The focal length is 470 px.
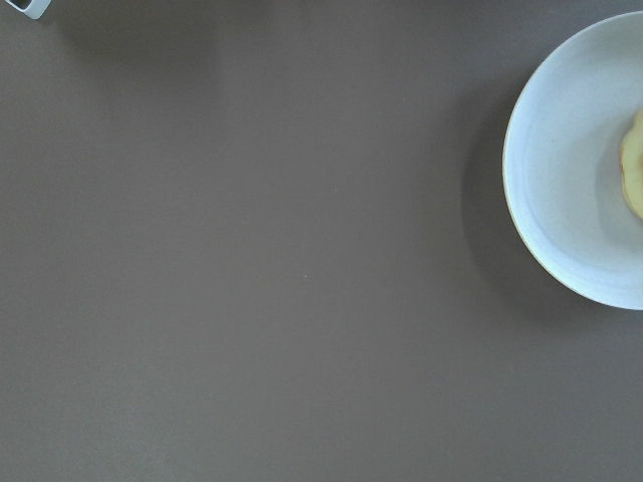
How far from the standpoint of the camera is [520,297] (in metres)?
0.35

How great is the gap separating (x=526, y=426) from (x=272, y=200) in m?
0.26

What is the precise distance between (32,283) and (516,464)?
38.9 centimetres

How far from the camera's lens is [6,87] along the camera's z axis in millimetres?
334

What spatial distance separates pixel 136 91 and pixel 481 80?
247 mm

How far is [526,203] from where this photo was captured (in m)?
0.34

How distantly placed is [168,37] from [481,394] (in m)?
0.35

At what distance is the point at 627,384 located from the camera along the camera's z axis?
1.154 feet

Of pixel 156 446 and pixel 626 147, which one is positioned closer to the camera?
pixel 626 147

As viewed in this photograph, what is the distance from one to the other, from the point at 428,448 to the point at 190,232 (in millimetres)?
242

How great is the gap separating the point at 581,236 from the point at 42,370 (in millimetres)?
413

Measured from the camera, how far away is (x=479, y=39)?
332mm

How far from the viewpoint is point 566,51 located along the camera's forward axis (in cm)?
31.6

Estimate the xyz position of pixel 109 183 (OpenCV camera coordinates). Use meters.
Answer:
(-0.155, -0.044, 0.339)

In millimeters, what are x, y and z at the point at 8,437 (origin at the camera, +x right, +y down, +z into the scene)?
(-240, 148, 355)

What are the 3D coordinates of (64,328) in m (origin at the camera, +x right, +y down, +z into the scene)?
(-0.192, 0.064, 0.348)

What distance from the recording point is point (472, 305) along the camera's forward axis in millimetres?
347

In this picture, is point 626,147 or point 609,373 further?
point 609,373

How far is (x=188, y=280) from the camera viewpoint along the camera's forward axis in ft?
1.13

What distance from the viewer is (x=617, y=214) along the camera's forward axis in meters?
0.34
